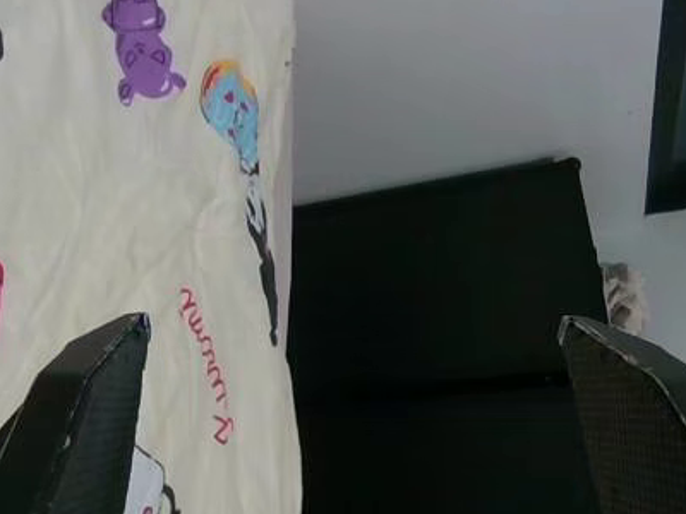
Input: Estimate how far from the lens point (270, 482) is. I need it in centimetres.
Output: Somewhere near 69.4 cm.
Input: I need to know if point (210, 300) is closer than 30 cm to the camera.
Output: no
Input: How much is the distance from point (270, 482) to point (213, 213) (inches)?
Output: Straight line: 11.2 in.
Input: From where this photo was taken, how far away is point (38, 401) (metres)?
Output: Estimated at 0.079 m.
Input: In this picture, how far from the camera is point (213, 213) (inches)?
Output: Estimated at 25.0 in.
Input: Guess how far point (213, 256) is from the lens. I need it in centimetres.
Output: 62.3 cm, roughly.
